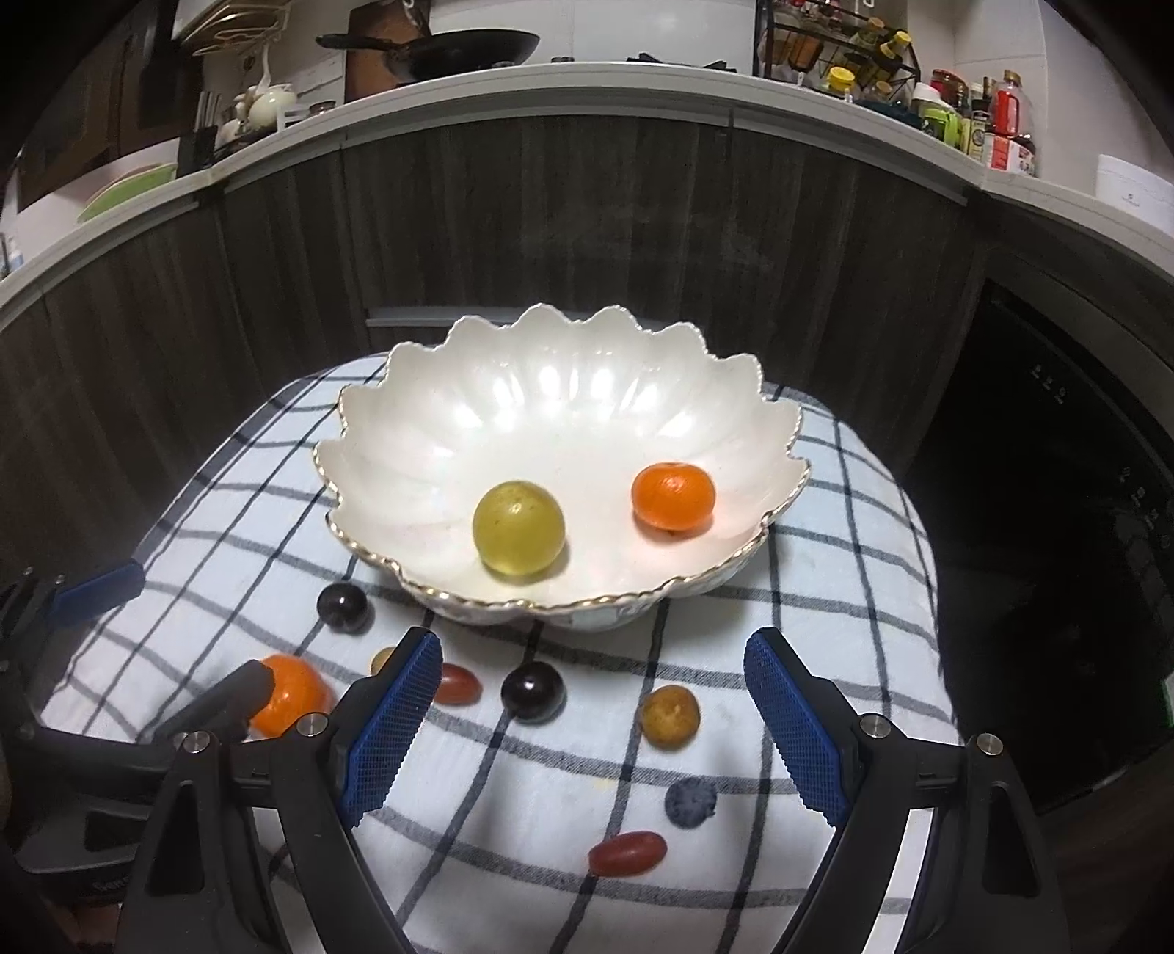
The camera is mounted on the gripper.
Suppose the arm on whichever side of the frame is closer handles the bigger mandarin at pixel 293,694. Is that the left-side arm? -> yes
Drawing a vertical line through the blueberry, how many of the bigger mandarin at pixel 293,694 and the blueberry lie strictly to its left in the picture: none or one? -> one
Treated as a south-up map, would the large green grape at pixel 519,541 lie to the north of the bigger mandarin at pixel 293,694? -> no
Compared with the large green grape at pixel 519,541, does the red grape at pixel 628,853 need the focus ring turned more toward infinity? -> no
